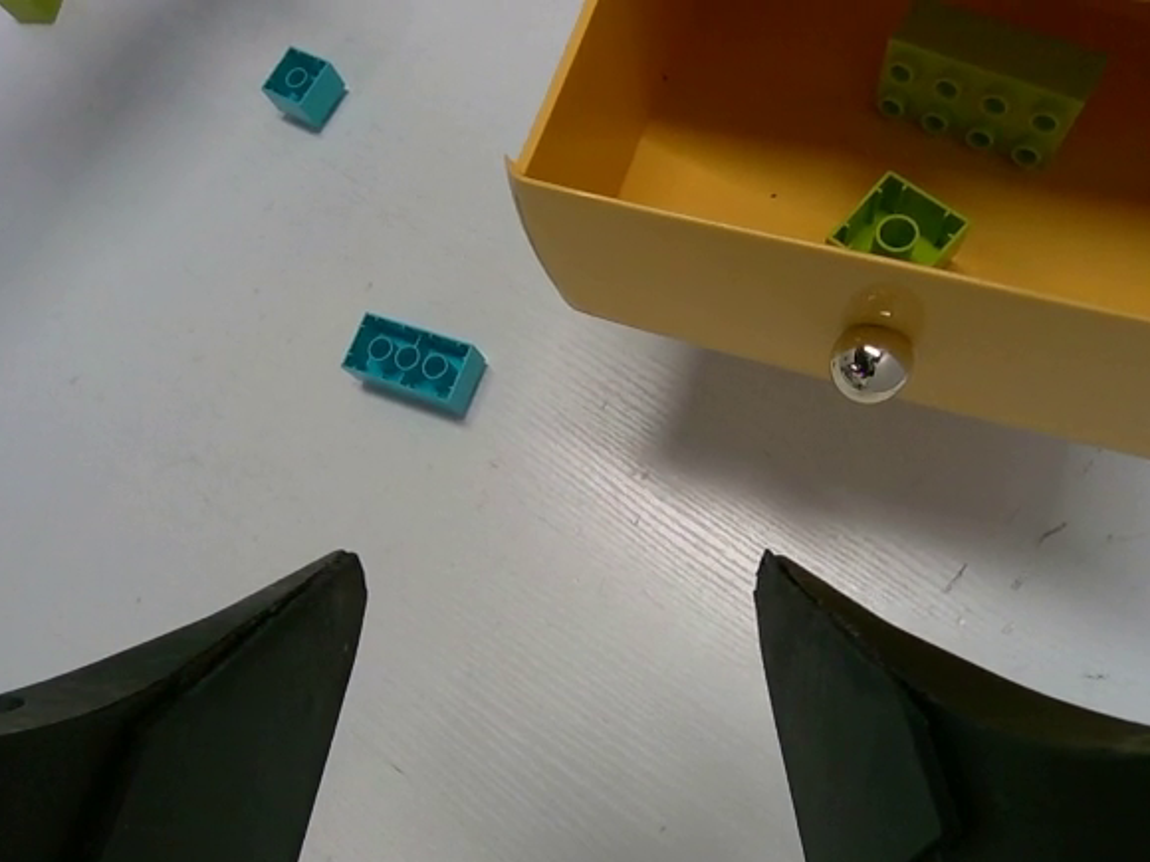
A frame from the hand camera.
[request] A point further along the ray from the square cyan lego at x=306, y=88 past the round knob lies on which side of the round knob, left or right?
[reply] Right
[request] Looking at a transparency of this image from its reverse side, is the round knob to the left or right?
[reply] Left
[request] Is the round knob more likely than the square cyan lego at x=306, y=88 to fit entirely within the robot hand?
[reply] Yes
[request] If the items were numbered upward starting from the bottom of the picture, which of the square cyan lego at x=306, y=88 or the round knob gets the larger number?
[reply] The square cyan lego
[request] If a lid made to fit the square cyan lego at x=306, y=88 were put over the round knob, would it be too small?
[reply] No
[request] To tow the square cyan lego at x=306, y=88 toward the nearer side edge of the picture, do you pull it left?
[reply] Yes
